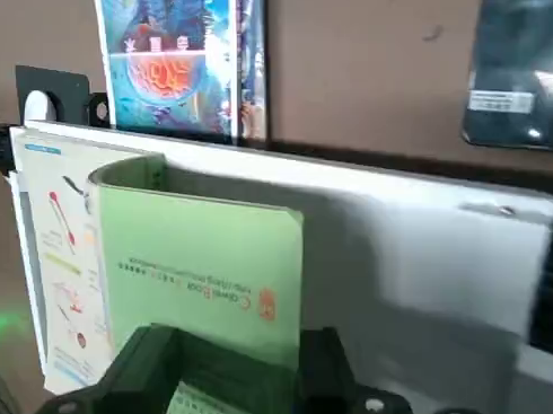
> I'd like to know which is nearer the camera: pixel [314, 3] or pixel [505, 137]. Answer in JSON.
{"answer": "pixel [505, 137]"}
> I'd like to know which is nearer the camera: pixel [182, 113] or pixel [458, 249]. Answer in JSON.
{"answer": "pixel [458, 249]"}
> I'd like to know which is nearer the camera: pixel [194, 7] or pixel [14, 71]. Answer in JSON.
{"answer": "pixel [194, 7]"}
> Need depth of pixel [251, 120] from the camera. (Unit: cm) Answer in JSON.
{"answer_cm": 35.1}
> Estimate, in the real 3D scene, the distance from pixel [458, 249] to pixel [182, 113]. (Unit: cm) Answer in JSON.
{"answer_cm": 29.2}
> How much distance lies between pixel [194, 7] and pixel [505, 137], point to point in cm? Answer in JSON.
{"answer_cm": 25.3}
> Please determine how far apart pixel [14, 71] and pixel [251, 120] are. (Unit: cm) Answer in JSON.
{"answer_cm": 48.2}
